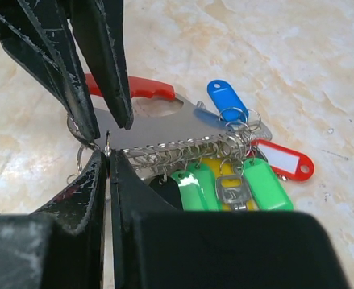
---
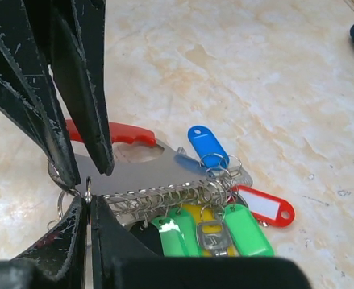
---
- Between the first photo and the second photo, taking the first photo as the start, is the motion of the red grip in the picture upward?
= no
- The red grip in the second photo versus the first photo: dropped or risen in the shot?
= dropped
